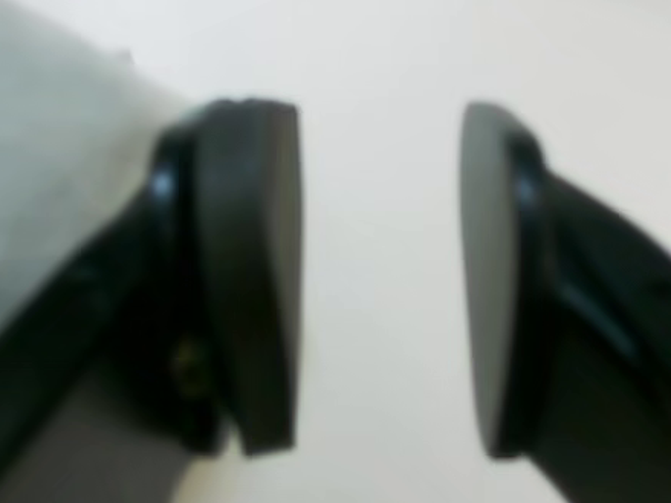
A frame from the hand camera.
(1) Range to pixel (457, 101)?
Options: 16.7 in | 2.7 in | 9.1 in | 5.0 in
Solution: 9.1 in
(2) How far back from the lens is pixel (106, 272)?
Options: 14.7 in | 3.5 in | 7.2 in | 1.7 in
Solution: 3.5 in
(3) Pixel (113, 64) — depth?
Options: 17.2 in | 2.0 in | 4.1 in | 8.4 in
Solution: 8.4 in
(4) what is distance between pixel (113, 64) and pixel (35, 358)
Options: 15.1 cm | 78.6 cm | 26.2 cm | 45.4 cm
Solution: 15.1 cm
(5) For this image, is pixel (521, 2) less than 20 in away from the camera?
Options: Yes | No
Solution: Yes
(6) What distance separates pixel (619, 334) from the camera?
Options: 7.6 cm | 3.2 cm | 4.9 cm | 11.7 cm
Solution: 7.6 cm
